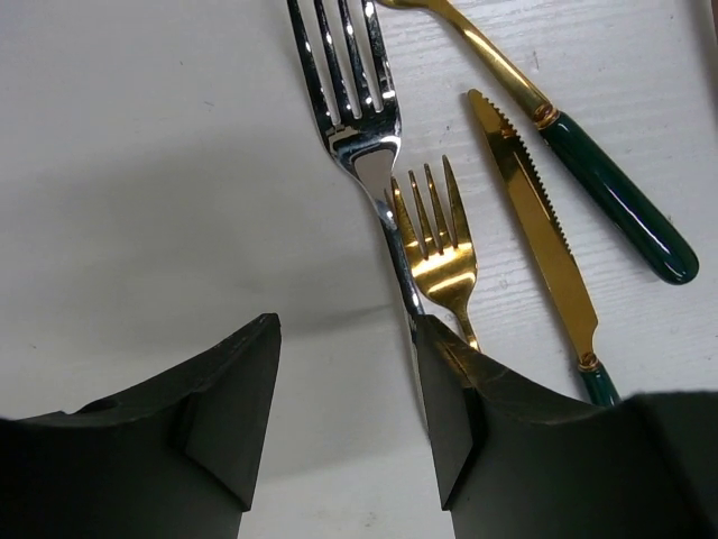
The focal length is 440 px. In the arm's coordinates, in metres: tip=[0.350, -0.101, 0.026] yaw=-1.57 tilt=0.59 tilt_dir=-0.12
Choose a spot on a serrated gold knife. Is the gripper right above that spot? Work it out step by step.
Serrated gold knife: at (562, 277)
Going straight down, the gripper lands at: (343, 308)
Offset right in the picture: about 0.083 m
Offset up in the picture: about 0.009 m
Picture right, in the arm's axes = (cos(yaw), sin(yaw)) = (cos(-1.57), sin(-1.57)) = (0.001, -1.000)
Picture up, in the arm's axes = (-sin(yaw), cos(yaw)) = (1.000, 0.001)
Move = offset right * picture right + offset up * picture up = 0.083 * (0.001, -1.000) + 0.009 * (1.000, 0.001) = (0.009, -0.083) m
New position = tip + move = (0.350, -0.101) + (0.009, -0.083) = (0.359, -0.184) m
Length of the move = sqrt(0.009^2 + (-0.083)^2) = 0.083 m
Lined up (within 0.02 m)? 0.083 >= 0.02, so no
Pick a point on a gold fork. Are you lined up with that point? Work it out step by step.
Gold fork: at (444, 268)
Going straight down, the gripper lands at: (343, 308)
Offset right in the picture: about 0.037 m
Offset up in the picture: about 0.015 m
Picture right, in the arm's axes = (cos(yaw), sin(yaw)) = (cos(-1.57), sin(-1.57)) = (0.001, -1.000)
Picture up, in the arm's axes = (-sin(yaw), cos(yaw)) = (1.000, 0.001)
Move = offset right * picture right + offset up * picture up = 0.037 * (0.001, -1.000) + 0.015 * (1.000, 0.001) = (0.015, -0.037) m
New position = tip + move = (0.350, -0.101) + (0.015, -0.037) = (0.365, -0.138) m
Length of the move = sqrt(0.015^2 + (-0.037)^2) = 0.040 m
Lined up (within 0.02 m)? 0.040 >= 0.02, so no
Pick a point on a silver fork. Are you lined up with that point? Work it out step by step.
Silver fork: at (362, 140)
Going straight down, the gripper lands at: (343, 308)
Offset right in the picture: about 0.008 m
Offset up in the picture: about 0.059 m
Picture right, in the arm's axes = (cos(yaw), sin(yaw)) = (cos(-1.57), sin(-1.57)) = (0.001, -1.000)
Picture up, in the arm's axes = (-sin(yaw), cos(yaw)) = (1.000, 0.001)
Move = offset right * picture right + offset up * picture up = 0.008 * (0.001, -1.000) + 0.059 * (1.000, 0.001) = (0.059, -0.008) m
New position = tip + move = (0.350, -0.101) + (0.059, -0.008) = (0.409, -0.109) m
Length of the move = sqrt(0.059^2 + (-0.008)^2) = 0.060 m
Lined up (within 0.02 m)? 0.060 >= 0.02, so no
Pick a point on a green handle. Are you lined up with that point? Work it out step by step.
Green handle: at (622, 201)
Going straight down, the gripper lands at: (343, 308)
Offset right in the picture: about 0.096 m
Offset up in the picture: about 0.039 m
Picture right, in the arm's axes = (cos(yaw), sin(yaw)) = (cos(-1.57), sin(-1.57)) = (0.001, -1.000)
Picture up, in the arm's axes = (-sin(yaw), cos(yaw)) = (1.000, 0.001)
Move = offset right * picture right + offset up * picture up = 0.096 * (0.001, -1.000) + 0.039 * (1.000, 0.001) = (0.039, -0.096) m
New position = tip + move = (0.350, -0.101) + (0.039, -0.096) = (0.389, -0.197) m
Length of the move = sqrt(0.039^2 + (-0.096)^2) = 0.104 m
Lined up (within 0.02 m)? 0.104 >= 0.02, so no
